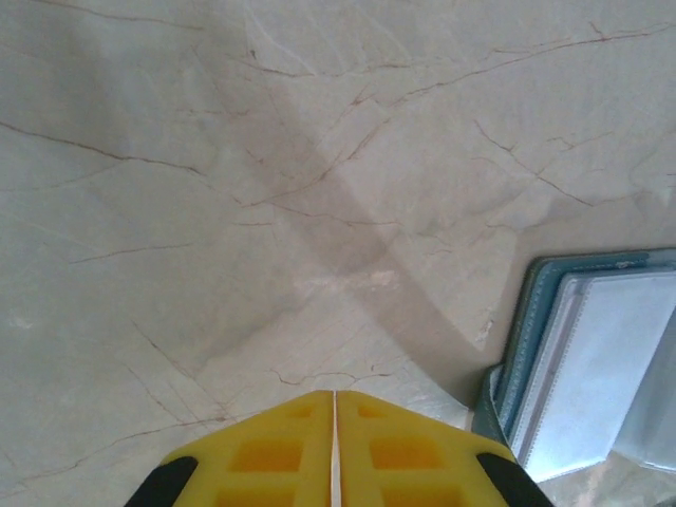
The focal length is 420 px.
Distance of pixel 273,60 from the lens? 3.3 inches
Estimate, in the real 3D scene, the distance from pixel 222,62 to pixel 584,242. 5.1 inches
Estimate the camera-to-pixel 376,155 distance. 4.0 inches
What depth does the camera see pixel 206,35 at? 3.1 inches
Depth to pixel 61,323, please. 3.5 inches
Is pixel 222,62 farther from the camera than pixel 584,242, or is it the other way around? pixel 584,242
